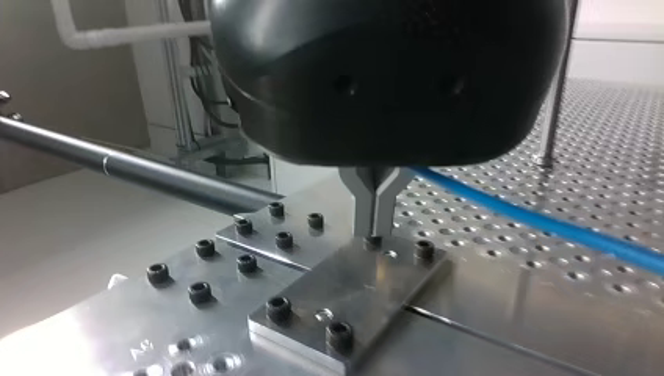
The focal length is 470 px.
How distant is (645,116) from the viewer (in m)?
0.538

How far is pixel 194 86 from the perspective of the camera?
6.674 ft

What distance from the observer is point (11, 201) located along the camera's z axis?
6.937ft

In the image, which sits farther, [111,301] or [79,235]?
[79,235]

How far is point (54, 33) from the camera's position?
7.111ft

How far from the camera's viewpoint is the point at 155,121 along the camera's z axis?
259.4 cm

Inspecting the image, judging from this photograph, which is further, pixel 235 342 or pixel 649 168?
pixel 649 168

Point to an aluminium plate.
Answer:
(345, 301)

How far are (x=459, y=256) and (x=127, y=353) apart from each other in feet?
0.536

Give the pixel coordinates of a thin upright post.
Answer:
(558,86)

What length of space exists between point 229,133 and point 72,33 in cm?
78.2

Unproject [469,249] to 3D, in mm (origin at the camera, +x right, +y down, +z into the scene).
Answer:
(71, 25, 258)

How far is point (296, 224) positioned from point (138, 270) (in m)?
1.454

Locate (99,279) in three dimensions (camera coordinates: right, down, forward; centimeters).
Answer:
(-76.4, 24.6, 153.3)

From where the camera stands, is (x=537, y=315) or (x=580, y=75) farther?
(x=580, y=75)

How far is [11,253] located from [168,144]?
105.0 cm

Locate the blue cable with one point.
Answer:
(547,224)

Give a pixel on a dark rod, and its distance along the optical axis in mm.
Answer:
(141, 168), 467 mm

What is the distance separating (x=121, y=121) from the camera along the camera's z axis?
252.7 cm

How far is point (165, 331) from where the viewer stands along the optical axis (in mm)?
196

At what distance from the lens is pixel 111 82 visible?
244.8cm
